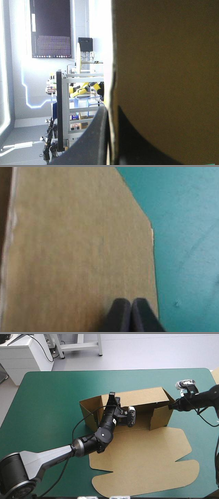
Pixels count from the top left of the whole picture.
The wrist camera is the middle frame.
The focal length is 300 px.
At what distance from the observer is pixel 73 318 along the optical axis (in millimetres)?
102

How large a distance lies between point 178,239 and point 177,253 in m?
0.012

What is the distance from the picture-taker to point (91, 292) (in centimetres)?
11.8

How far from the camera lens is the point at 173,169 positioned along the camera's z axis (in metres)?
0.258

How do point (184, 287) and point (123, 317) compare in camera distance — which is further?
point (184, 287)

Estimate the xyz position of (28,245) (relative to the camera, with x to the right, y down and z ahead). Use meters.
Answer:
(-0.023, -0.001, 0.085)

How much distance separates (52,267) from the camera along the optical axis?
0.310ft

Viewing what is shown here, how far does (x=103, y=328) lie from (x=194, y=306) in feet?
0.503

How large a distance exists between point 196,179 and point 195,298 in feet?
0.323

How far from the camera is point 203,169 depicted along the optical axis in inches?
9.82

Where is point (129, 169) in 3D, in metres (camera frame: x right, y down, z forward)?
(0.018, -0.073, 0.272)

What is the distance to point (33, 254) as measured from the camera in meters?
0.087

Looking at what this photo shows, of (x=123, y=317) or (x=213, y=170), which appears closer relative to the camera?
(x=123, y=317)

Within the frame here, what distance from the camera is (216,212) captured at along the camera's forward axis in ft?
0.784

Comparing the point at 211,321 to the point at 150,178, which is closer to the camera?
the point at 211,321

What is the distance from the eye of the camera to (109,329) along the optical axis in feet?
0.304

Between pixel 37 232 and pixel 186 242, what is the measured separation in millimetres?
174
